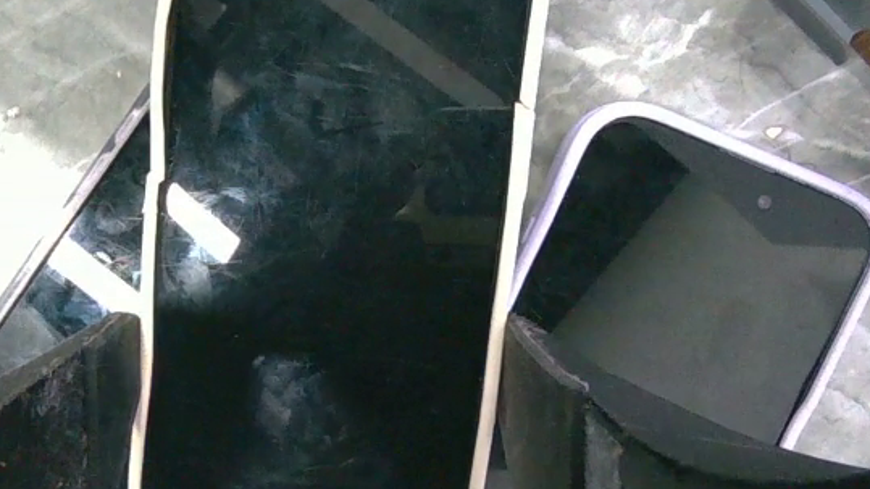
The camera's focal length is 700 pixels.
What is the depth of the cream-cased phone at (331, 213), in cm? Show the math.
Real span ≈ 7.4 cm
Edges: (147, 191), (515, 235)
Span in the image = √((515 - 147)² + (235 - 191)²) = 371 px
Distance from the camera = focal length × real span / span in the image = 700 × 7.4 / 371 = 14.0 cm
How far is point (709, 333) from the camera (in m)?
0.157
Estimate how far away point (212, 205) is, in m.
0.141
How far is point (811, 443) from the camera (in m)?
0.171
